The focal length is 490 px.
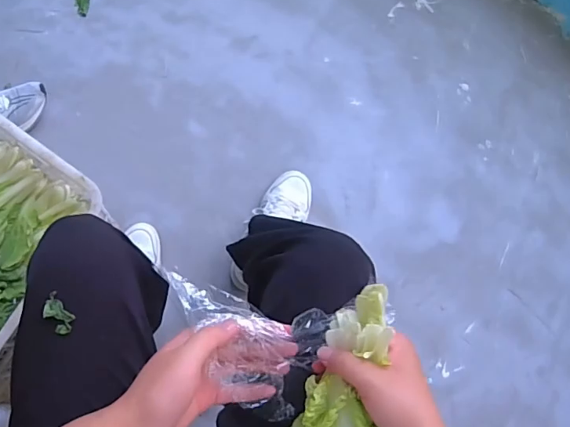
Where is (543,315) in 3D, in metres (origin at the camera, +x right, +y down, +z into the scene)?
(0.727, 0.256, 1.192)

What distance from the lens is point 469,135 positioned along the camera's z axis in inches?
49.77

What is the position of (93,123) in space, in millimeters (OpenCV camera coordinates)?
(-433, -217, 1043)

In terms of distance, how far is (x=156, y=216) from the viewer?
1.040 metres

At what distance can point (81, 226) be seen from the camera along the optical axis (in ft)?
1.604

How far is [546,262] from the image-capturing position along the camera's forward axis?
124.2 cm

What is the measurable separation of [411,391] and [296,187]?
2.316 ft

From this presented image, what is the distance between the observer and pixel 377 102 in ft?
3.929

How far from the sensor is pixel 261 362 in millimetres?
395

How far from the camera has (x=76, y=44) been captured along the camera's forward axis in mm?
1062

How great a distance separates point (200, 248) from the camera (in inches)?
40.98

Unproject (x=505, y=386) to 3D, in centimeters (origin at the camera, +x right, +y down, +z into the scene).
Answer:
(58.6, 42.5, 110.9)

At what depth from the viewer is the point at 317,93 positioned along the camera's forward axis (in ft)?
3.789
